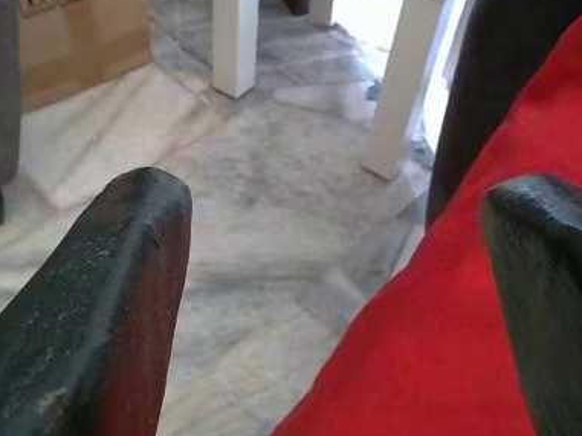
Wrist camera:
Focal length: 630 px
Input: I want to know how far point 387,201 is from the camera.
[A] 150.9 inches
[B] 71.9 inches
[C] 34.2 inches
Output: [C]
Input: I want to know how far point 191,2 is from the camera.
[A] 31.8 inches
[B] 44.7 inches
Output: [B]
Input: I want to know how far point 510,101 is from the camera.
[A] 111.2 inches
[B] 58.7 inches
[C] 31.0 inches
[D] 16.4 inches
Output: [D]
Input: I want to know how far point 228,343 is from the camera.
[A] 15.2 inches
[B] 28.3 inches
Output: [B]
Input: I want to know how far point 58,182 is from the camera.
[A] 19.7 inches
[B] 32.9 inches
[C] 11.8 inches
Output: [B]
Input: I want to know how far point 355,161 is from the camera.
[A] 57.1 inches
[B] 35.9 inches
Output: [B]
